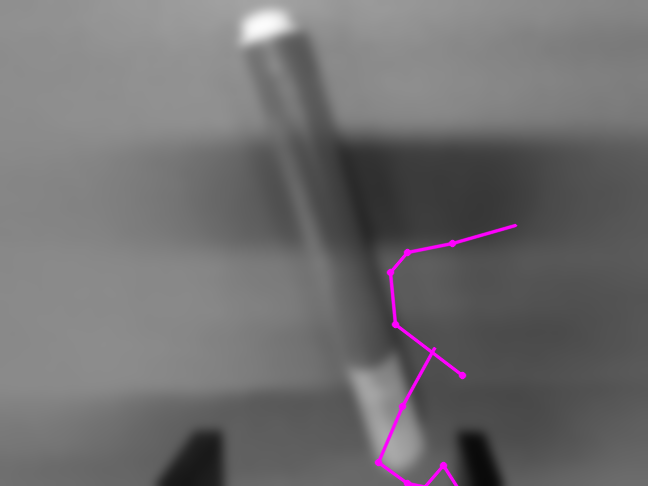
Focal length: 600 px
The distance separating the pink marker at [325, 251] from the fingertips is six centimetres.
